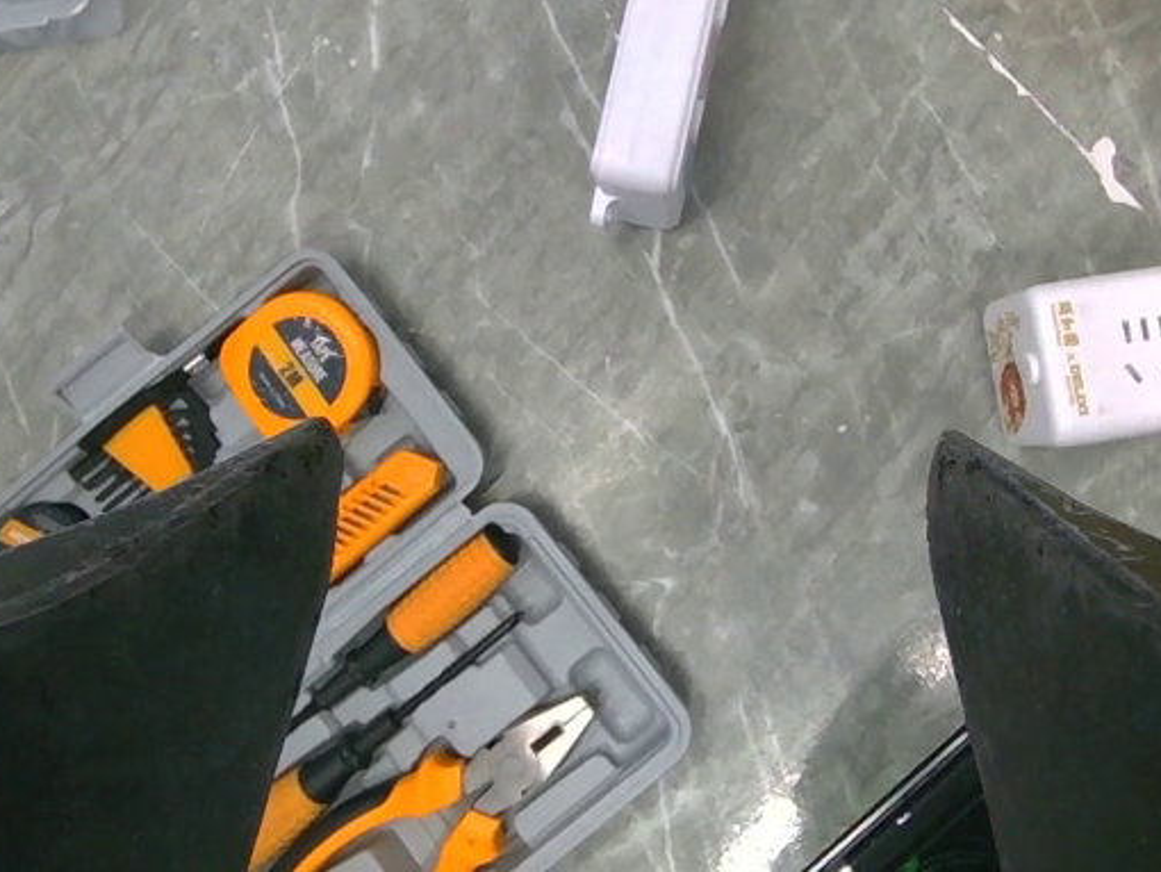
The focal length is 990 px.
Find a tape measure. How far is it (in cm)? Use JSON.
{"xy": [297, 354], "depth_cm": 38.8}
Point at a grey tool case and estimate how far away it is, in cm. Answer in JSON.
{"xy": [565, 654], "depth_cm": 38.8}
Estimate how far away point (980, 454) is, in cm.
12.9
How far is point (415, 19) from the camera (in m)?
0.426
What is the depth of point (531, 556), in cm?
39.5
